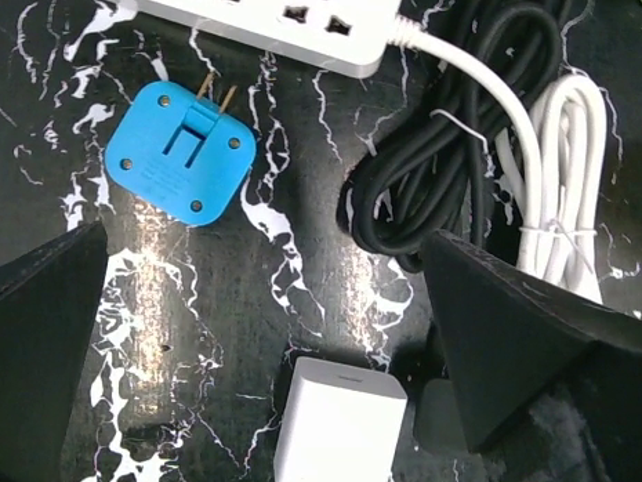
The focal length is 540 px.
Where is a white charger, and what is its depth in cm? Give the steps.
Location: (343, 419)
Edges: (283, 421), (396, 445)
Size in the image = sqrt((396 - 283)^2 + (445 - 421)^2) = 116 px
Physical size: about 5.4 cm
Depth = focal length * physical size / size in the image = 540 * 5.4 / 116 = 25.1 cm
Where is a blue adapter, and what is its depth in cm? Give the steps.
Location: (182, 153)
Edges: (130, 108), (245, 177)
Size in the image = sqrt((245 - 130)^2 + (177 - 108)^2) = 134 px
Physical size: about 6.5 cm
Depth = focal length * physical size / size in the image = 540 * 6.5 / 134 = 26.2 cm
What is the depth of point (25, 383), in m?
0.10
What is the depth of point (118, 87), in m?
0.28
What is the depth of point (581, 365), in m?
0.07
